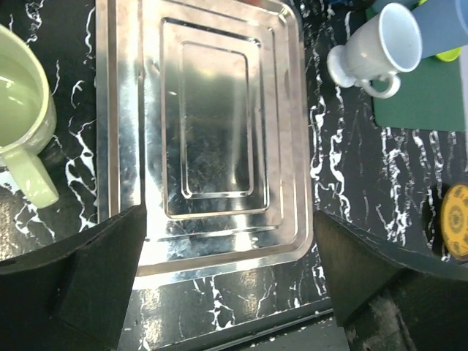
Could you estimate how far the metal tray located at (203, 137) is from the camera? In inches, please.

12.8

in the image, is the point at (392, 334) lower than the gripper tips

yes

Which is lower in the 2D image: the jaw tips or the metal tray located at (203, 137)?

the jaw tips

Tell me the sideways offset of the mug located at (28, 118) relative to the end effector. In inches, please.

left: 7.1

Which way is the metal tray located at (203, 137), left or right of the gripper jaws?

left

